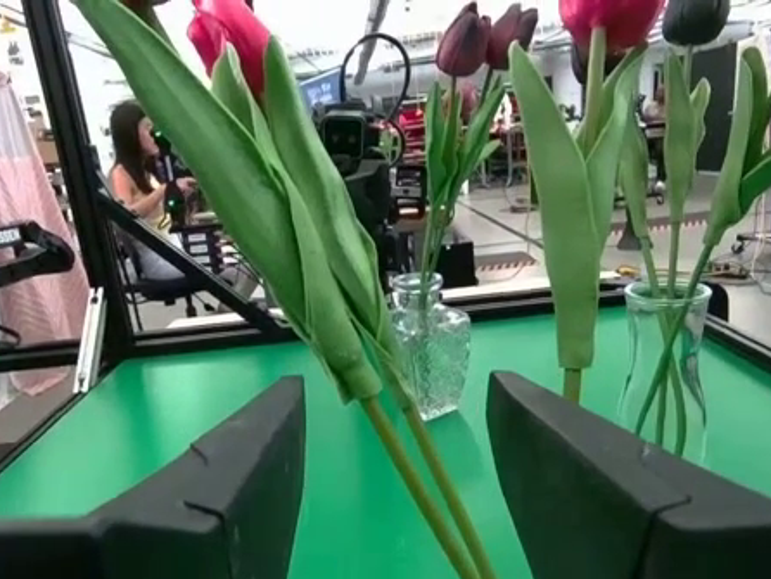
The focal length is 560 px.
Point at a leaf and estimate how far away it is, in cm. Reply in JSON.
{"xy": [557, 165], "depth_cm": 17.5}
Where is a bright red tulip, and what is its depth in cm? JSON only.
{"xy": [211, 28], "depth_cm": 16.4}
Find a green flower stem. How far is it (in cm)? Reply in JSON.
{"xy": [374, 408], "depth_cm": 14.7}
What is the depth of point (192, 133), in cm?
12.4
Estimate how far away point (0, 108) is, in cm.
323.5
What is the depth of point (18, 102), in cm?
341.8
